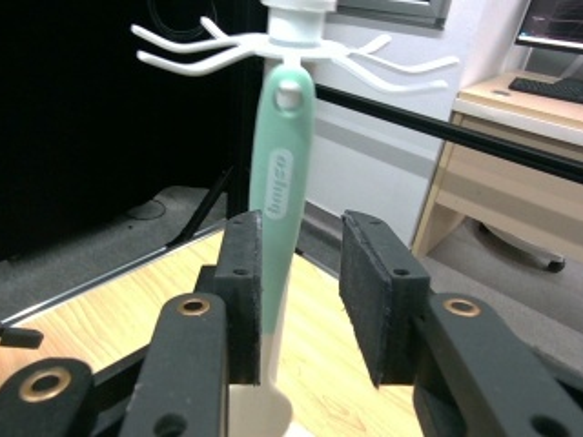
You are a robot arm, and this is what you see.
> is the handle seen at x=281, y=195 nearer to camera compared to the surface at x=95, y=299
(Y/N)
Y
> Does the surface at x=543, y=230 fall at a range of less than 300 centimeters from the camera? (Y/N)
Y
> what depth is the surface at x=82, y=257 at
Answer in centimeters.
153 centimeters
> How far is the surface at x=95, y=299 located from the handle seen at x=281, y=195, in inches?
21 inches
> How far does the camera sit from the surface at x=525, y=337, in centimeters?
142 centimeters
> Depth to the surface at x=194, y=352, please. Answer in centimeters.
6 centimeters
